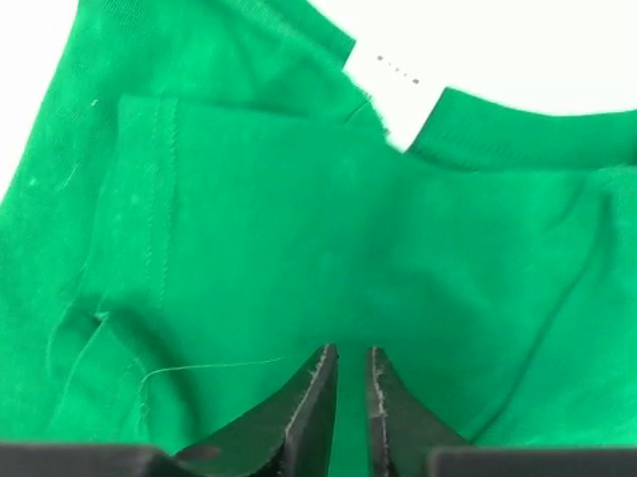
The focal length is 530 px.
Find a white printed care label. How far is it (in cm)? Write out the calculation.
Pixel: (402, 94)
Edge pixels: (344, 65), (425, 120)
Apparent size = √((425 − 344)² + (120 − 65)²) = 98 px
Physical size ≈ 3.3 cm
Depth = focal length × physical size ÷ apparent size = 530 × 3.3 ÷ 98 = 17.8 cm
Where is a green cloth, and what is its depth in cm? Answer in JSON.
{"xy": [213, 217], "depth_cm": 17.7}
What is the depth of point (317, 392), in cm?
11.4
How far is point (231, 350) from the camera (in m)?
0.182
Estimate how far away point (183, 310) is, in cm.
18.1
